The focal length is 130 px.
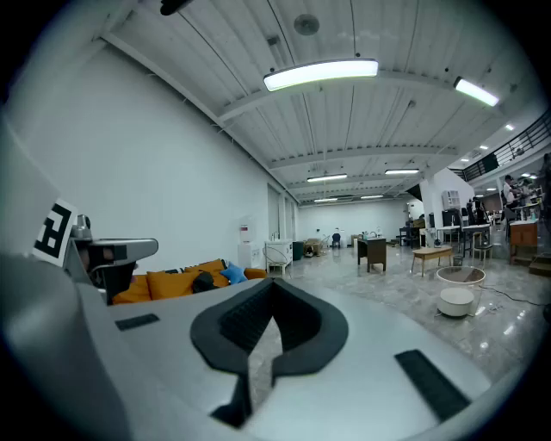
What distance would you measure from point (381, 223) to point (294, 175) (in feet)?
13.801

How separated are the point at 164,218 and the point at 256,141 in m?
2.213

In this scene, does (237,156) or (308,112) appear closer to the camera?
(308,112)

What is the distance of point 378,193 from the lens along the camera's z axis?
4623 millimetres

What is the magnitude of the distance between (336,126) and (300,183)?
112.62 inches

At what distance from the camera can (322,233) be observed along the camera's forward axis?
5.465 m

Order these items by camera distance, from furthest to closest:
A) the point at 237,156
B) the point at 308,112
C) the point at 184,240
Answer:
1. the point at 237,156
2. the point at 308,112
3. the point at 184,240

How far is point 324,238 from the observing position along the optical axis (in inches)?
214.90

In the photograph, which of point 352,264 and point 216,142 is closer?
point 216,142

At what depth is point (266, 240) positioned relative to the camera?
3.259 metres

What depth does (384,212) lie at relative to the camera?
460.8 cm

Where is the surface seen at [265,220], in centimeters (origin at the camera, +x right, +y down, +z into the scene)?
(-27.6, 8.7, 333.6)

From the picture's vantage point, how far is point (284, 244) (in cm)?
318.2

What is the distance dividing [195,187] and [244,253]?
1269 millimetres

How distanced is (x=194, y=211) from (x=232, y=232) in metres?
0.768

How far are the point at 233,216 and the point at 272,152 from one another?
5.880 feet

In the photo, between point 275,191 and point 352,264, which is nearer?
point 352,264

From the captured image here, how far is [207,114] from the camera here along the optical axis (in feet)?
4.660

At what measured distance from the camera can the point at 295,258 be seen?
13.996 feet

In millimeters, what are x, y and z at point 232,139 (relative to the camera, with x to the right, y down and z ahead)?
(-810, -1449, 2156)

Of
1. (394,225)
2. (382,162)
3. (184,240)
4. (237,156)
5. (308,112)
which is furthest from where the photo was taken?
(394,225)

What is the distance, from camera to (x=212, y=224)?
167.9 cm

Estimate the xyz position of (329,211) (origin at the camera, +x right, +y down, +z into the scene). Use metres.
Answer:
(2.286, -0.263, 5.380)
